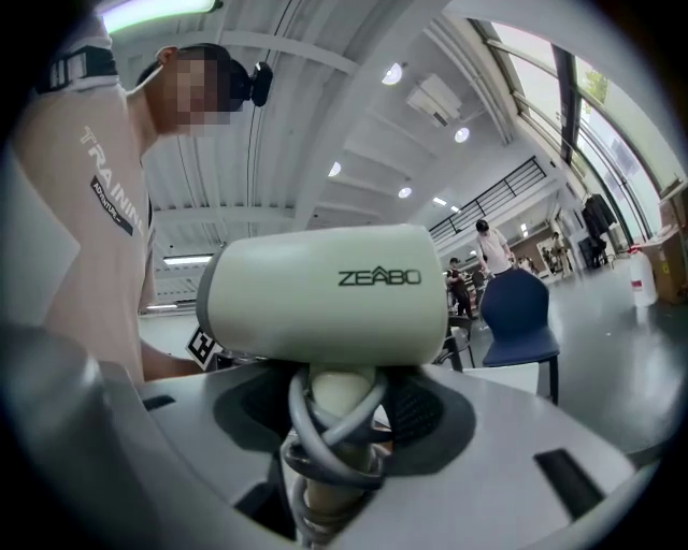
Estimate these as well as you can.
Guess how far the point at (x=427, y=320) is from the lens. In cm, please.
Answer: 6.1
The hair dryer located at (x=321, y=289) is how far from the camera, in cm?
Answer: 6.5
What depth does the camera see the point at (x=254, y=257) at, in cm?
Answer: 7.5
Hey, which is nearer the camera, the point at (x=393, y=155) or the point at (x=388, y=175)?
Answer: point at (x=393, y=155)
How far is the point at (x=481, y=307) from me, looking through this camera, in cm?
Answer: 91.8
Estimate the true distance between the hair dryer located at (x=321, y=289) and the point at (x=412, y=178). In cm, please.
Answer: 805.1
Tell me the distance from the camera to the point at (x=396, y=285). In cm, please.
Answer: 6.3
